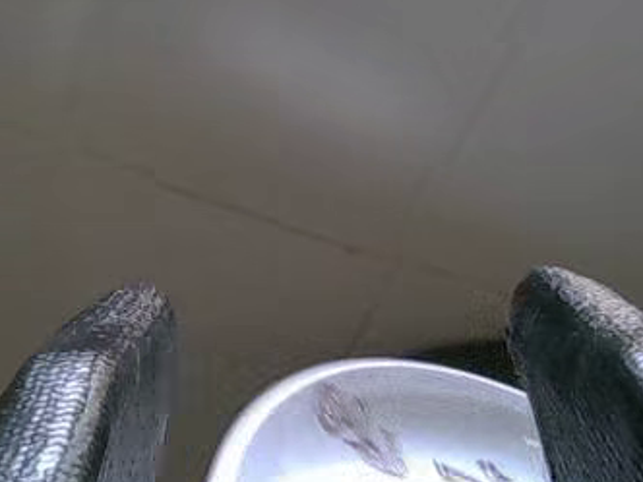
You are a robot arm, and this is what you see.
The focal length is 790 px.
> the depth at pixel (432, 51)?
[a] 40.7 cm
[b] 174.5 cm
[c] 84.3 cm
a
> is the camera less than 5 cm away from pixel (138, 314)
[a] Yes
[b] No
b
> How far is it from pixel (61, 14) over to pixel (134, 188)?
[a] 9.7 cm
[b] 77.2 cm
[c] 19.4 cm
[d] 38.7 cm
a
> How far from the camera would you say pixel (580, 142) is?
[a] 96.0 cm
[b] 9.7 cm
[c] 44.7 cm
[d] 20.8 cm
c
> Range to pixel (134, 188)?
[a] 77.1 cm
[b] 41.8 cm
b
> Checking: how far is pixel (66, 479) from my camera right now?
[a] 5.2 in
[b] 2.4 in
b
